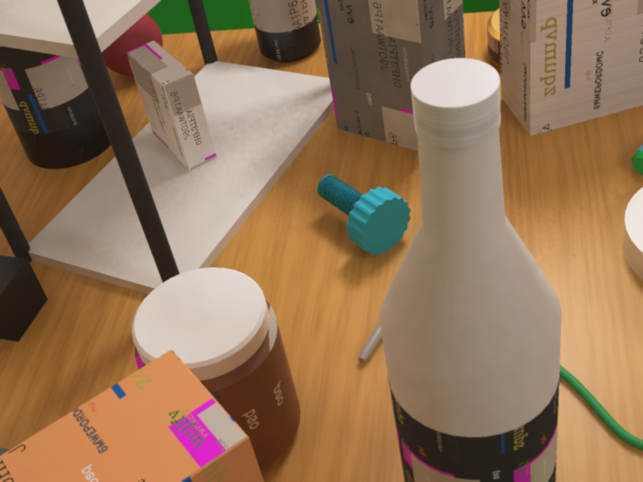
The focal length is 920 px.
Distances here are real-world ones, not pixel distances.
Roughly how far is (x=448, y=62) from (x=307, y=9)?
0.591 m

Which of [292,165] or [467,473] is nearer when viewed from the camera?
[467,473]

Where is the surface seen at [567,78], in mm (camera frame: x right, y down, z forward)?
(199, -131, 744)

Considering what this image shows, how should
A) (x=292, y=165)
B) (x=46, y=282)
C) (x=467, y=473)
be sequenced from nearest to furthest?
1. (x=467, y=473)
2. (x=46, y=282)
3. (x=292, y=165)

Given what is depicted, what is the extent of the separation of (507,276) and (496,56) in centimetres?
53.9

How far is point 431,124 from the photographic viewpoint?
31.1cm

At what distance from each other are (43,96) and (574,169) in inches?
17.69

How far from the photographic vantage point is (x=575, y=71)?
741 millimetres

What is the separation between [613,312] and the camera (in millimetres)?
619

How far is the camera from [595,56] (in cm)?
73.6

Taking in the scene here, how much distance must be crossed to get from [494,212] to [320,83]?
1.804ft

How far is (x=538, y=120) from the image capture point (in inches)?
30.08

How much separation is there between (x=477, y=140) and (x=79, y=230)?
0.510 meters

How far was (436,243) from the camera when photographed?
1.140 feet

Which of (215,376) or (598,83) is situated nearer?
(215,376)

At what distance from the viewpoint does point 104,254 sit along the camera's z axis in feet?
2.390

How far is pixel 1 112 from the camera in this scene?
93.1 cm

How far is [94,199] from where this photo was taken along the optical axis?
30.86 inches

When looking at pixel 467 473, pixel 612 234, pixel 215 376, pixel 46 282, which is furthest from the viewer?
pixel 46 282

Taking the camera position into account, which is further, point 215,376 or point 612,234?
point 612,234

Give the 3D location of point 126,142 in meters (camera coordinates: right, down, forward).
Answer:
(-0.123, -0.062, 0.582)

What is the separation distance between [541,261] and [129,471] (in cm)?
38.0

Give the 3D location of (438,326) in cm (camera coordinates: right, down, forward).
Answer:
(4.5, 3.3, 35.8)
